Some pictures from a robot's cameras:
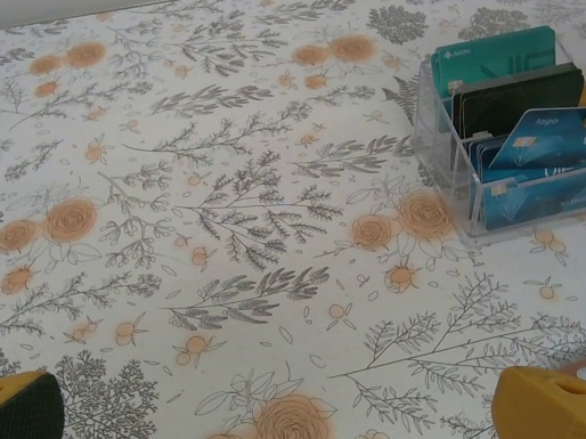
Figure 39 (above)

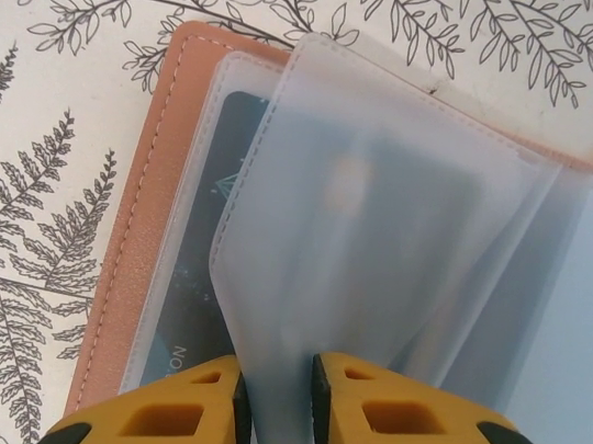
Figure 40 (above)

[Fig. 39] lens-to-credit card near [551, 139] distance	27.5 cm
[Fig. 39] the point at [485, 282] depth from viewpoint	29.4 cm
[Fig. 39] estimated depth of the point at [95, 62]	43.1 cm
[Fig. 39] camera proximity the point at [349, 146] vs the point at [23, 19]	the point at [349, 146]
